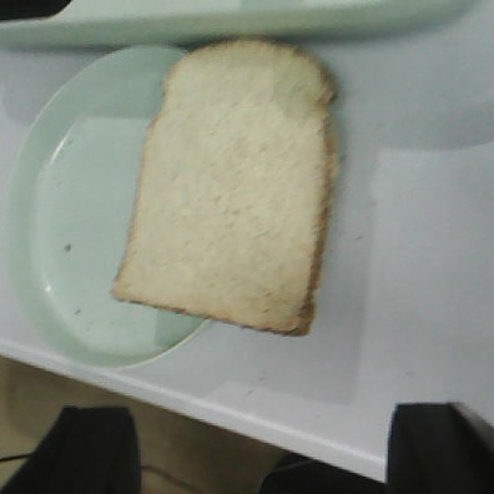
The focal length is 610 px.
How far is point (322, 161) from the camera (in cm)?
26.6
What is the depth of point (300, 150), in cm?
27.2
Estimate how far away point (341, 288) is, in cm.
28.8
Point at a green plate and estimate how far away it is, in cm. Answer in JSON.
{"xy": [74, 180], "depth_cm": 38.4}
